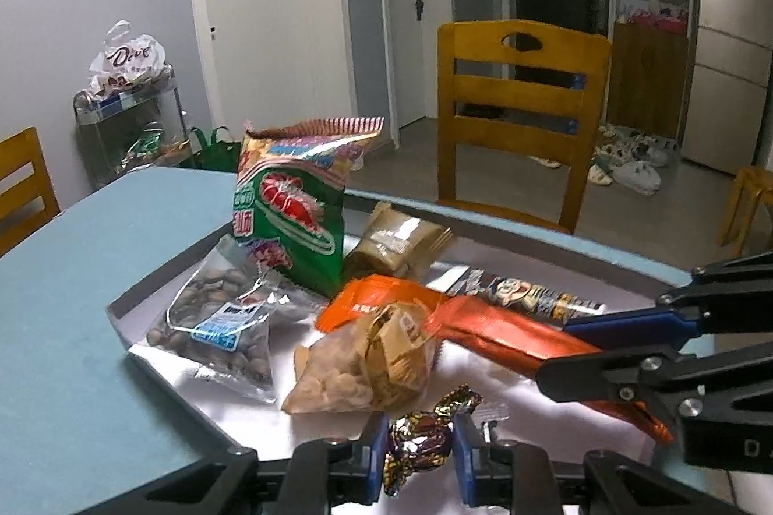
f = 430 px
Prompt: Estimate the tan peanut bag at (362, 367)'s real width, not how big it looks in the image.
Response: 4.3 centimeters

Prompt: what is distance of the green shrimp-chip bag at (291, 210) to the camera
Response: 24.0 centimeters

Prompt: Say which is more distant from the camera: the metal cart or the grey tray.
Response: the metal cart

Prompt: Work out how far the green shrimp-chip bag at (291, 210) is from the grey tray at (135, 303).
Response: 12.6 centimeters

